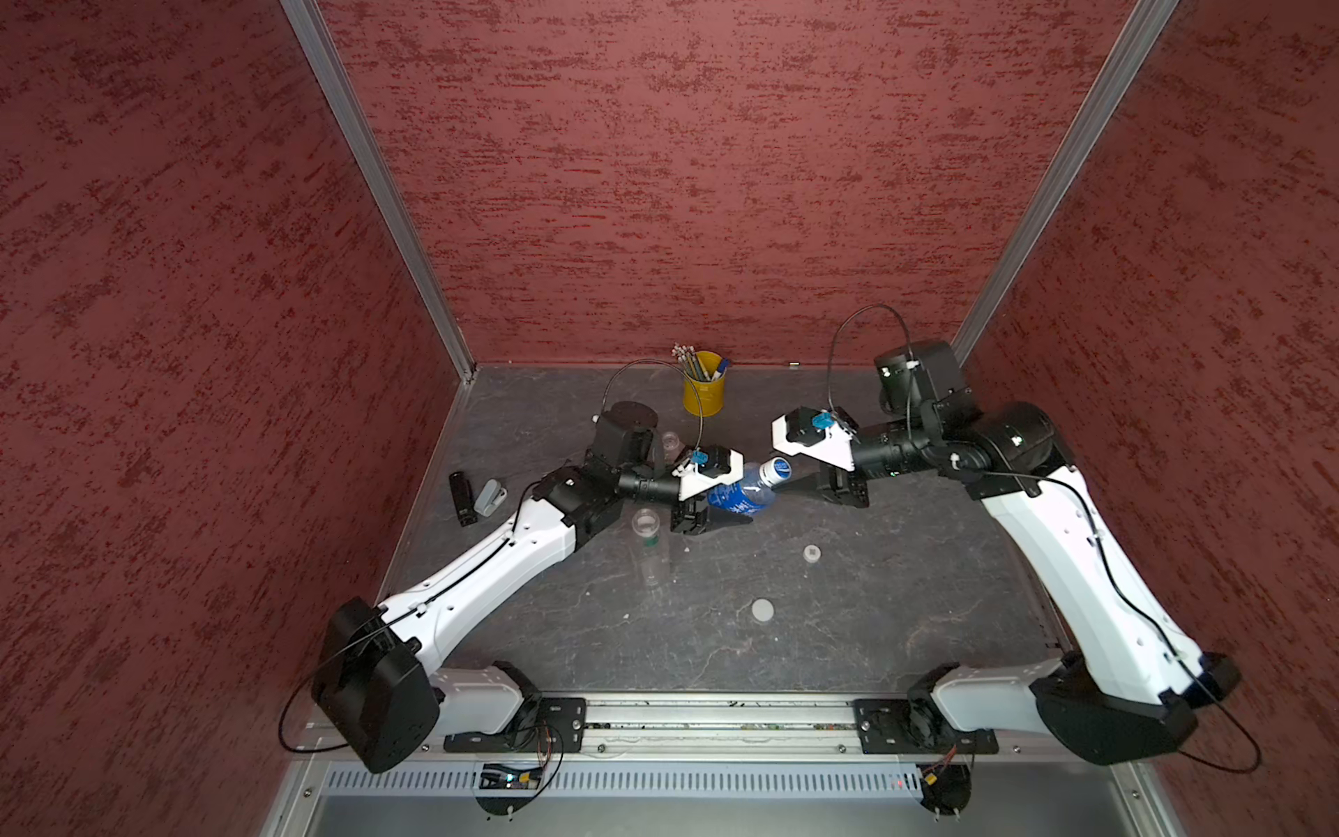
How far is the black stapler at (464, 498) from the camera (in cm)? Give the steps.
Endpoints: (457, 471), (470, 526)
Actual span ≈ 11.2 cm
Span in the image = √((470 − 457)² + (526 − 471)²) = 57 px
Focal length ≈ 500 px
Depth = focal length × actual span ÷ span in the image = 500 × 11.2 ÷ 57 = 98.2 cm
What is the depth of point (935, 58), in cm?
76.4
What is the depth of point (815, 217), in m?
0.962
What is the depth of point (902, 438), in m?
0.505
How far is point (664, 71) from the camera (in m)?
0.774
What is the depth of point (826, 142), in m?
0.853
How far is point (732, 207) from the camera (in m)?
0.945
